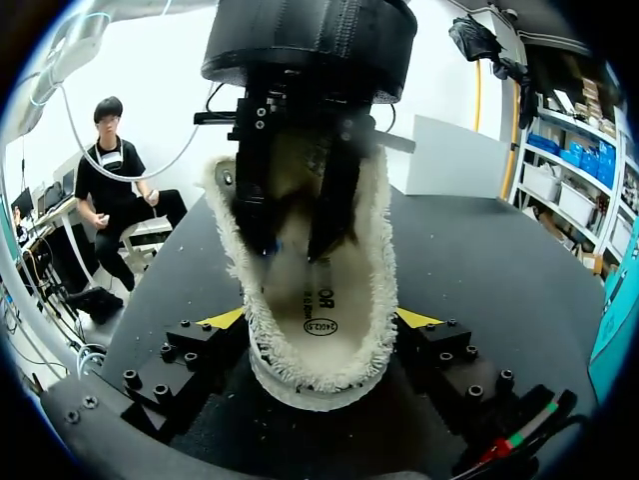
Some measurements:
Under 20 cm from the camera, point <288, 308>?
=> yes
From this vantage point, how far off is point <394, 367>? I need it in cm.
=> about 10.0 cm
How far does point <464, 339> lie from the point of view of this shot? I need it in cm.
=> about 6.1 cm
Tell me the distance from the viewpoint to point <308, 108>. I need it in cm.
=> about 9.5 cm
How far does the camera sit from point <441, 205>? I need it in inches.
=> about 12.1 in
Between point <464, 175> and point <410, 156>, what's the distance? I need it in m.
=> about 0.142 m
